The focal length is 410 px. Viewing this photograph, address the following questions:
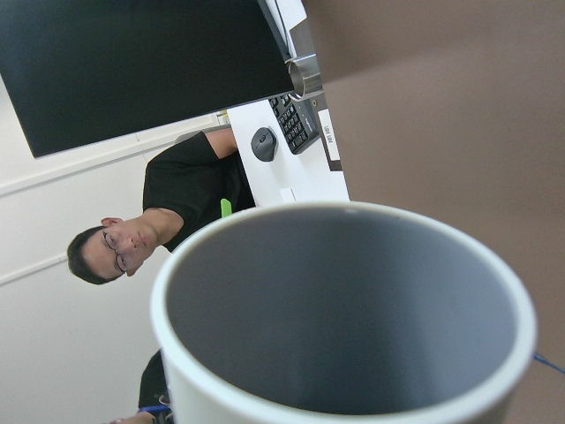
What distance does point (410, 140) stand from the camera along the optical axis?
438 millimetres

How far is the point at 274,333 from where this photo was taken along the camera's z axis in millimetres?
138

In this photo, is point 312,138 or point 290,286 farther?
point 312,138

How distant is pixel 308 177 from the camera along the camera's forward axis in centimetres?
89.9

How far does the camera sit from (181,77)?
1.578 feet

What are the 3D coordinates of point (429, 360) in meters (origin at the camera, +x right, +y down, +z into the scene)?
(0.044, 0.045, 0.123)

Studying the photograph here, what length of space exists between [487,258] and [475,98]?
29.2cm

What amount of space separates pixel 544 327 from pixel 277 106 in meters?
0.633

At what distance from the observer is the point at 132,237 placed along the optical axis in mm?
1256

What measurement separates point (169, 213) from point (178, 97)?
0.923m

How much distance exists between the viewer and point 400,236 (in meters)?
0.124

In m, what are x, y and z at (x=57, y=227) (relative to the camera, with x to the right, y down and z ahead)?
(-1.186, 0.089, 2.143)

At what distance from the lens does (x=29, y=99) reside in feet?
1.361

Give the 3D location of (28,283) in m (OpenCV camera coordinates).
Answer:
(-1.326, 0.382, 2.118)

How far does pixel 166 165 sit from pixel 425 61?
105.8cm

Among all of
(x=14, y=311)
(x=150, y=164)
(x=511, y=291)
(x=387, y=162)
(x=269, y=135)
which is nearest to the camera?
(x=511, y=291)

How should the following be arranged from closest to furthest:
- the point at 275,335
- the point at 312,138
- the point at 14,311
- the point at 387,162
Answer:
the point at 275,335, the point at 387,162, the point at 312,138, the point at 14,311

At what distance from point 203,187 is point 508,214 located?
1.084 meters

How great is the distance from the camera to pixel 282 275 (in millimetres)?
133

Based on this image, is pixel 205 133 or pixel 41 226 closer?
pixel 205 133

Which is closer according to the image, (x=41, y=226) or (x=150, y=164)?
(x=150, y=164)

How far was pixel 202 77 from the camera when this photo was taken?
49.2cm

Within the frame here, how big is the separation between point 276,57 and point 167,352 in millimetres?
508
